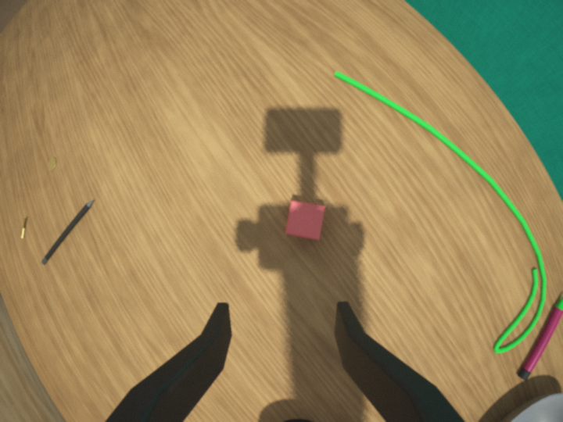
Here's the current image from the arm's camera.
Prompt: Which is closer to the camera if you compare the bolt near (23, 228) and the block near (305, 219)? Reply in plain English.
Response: That's the block.

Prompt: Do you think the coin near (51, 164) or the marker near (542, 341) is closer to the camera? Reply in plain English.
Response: Pretty sure it's the marker.

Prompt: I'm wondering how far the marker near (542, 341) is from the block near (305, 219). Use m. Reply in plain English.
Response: roughly 0.299 m

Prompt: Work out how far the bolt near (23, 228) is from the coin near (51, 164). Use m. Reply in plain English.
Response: Roughly 0.111 m.

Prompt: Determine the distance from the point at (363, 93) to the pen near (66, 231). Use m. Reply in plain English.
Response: Approximately 0.376 m.

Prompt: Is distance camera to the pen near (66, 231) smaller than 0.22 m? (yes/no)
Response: No

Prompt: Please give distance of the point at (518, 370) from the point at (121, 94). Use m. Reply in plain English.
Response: Roughly 0.572 m in a straight line.

